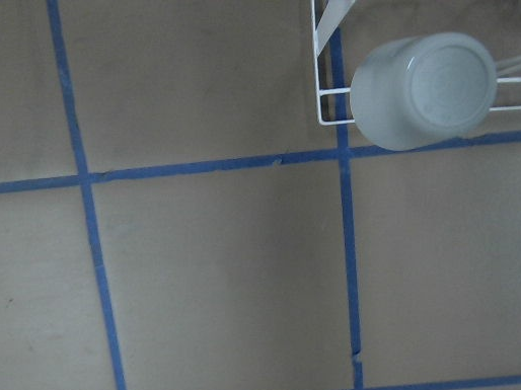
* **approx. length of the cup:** 92 mm
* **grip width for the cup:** 59 mm
